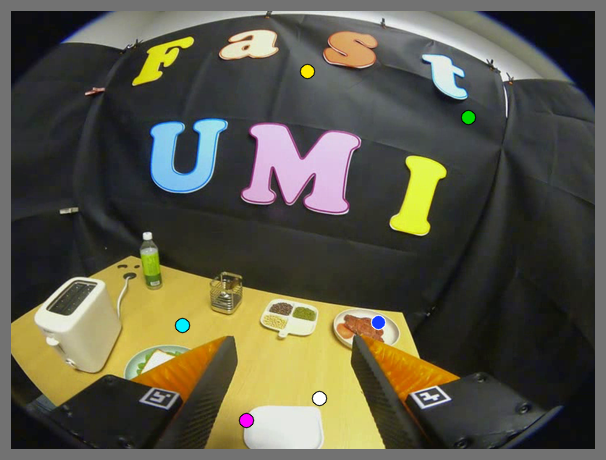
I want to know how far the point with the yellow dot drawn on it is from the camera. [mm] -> The camera is separated from the point with the yellow dot drawn on it by 633 mm.
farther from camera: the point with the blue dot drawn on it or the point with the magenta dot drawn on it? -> Between the point with the blue dot drawn on it and the point with the magenta dot drawn on it, the one lying at greater depth is the point with the blue dot drawn on it.
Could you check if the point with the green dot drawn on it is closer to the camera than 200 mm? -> No.
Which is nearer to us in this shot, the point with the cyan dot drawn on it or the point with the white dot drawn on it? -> Comparing the point with the cyan dot drawn on it with the point with the white dot drawn on it, the nearer to the camera is the point with the white dot drawn on it.
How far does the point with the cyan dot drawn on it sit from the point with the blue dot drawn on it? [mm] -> The 3D distance between the point with the blue dot drawn on it and the point with the cyan dot drawn on it comes to 543 mm.
